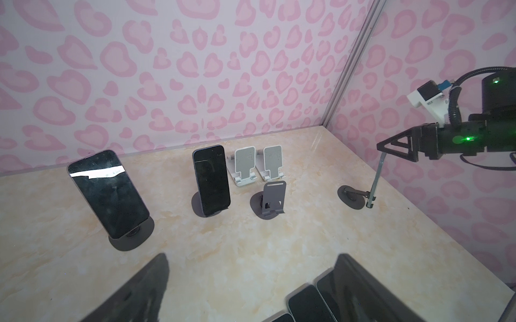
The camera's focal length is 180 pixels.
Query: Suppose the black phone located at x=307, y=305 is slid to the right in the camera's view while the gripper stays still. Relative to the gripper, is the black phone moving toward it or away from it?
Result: away from it
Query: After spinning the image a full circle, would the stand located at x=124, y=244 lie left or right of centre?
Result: left
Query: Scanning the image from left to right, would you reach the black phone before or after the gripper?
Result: after
